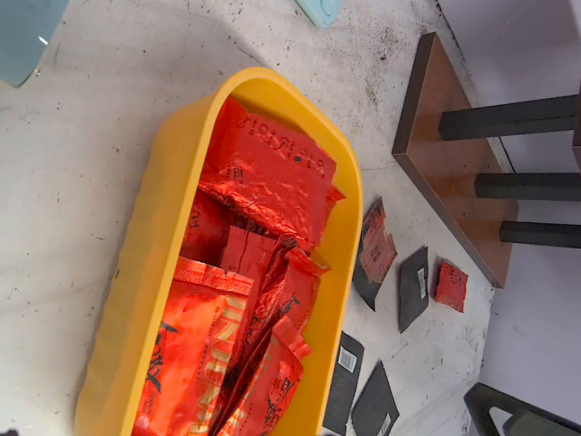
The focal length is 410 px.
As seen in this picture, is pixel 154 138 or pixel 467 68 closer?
pixel 154 138

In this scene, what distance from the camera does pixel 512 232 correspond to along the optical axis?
81.2 cm

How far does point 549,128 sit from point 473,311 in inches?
14.05

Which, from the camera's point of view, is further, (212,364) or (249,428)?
(249,428)

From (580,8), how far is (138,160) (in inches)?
21.75

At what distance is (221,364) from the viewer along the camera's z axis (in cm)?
21.1

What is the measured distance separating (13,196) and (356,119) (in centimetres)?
34.8

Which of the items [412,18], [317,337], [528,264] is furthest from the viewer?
[528,264]

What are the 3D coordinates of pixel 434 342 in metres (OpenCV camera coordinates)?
(0.186, 0.163, 0.655)

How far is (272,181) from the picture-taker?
245 mm

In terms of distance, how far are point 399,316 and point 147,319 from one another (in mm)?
431

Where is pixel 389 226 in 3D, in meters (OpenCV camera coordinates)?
(0.103, 0.009, 0.525)

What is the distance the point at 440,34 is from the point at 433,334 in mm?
374

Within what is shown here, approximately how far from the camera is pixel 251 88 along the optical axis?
9.31 inches

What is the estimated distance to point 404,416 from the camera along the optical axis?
58.6 cm

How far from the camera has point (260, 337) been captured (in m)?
0.269

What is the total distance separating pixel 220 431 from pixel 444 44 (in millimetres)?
549

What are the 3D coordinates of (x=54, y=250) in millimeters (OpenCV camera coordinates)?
(-126, 16, 195)

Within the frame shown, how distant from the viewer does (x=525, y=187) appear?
663 mm

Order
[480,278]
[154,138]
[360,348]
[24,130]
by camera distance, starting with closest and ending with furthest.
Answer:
[24,130]
[154,138]
[360,348]
[480,278]

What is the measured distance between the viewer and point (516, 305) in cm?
88.2

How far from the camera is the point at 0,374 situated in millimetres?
174

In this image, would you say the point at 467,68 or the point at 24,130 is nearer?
the point at 24,130
